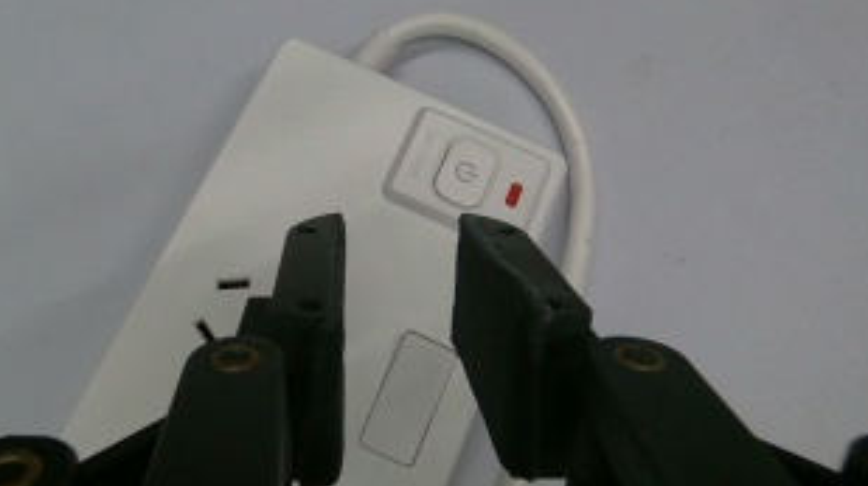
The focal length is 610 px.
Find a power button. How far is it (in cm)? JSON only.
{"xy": [470, 164], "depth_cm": 15.7}
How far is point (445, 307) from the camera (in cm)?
15.0
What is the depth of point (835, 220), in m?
0.190
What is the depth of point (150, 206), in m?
0.178
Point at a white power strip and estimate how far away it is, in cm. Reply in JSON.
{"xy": [352, 147], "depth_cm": 15.9}
